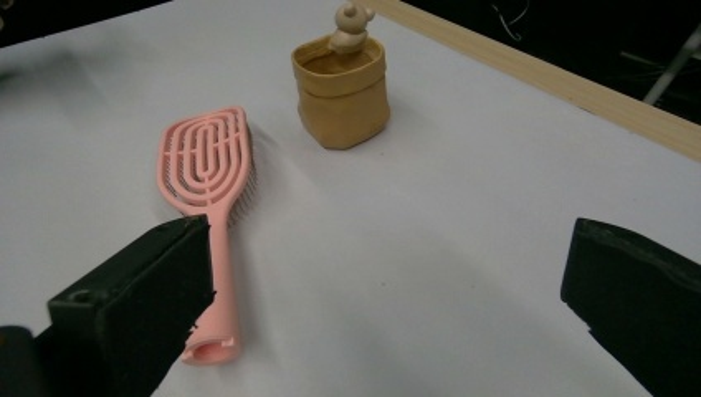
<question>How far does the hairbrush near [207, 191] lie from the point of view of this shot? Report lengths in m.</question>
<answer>0.265</answer>
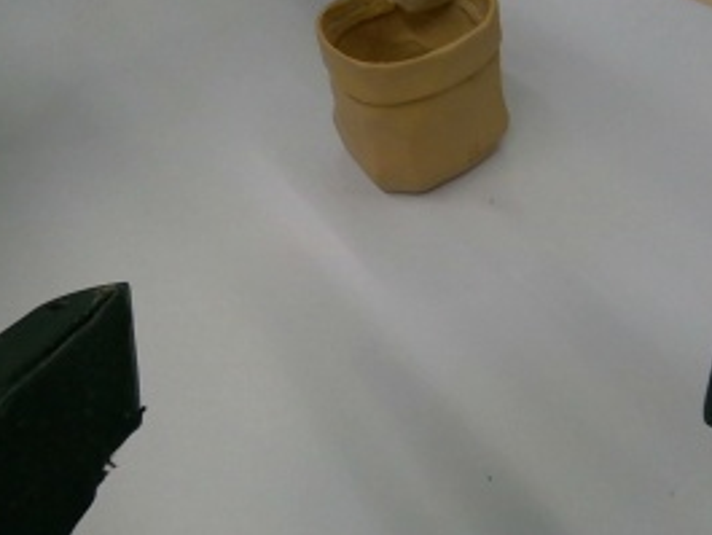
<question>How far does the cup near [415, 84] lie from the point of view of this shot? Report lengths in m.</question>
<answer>0.232</answer>
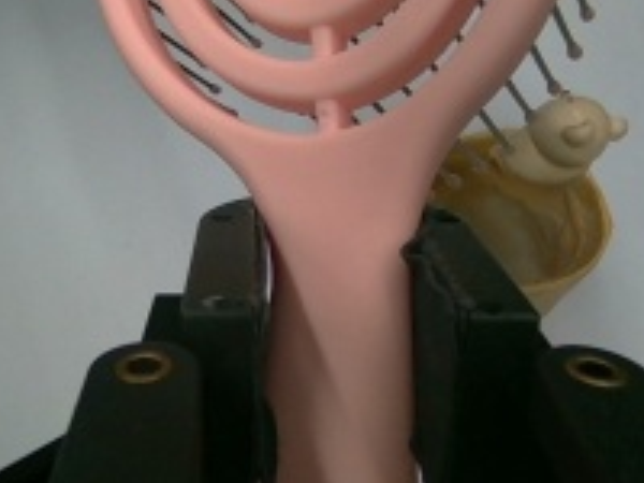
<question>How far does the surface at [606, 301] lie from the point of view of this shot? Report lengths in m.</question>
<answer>0.339</answer>
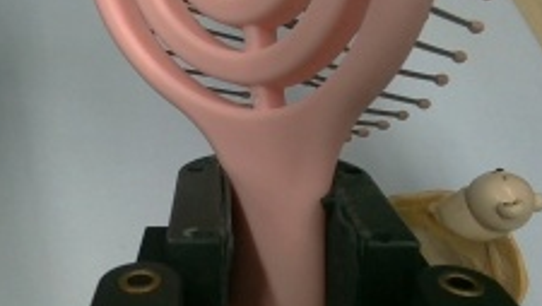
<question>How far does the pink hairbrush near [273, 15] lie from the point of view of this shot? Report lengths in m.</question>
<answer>0.076</answer>
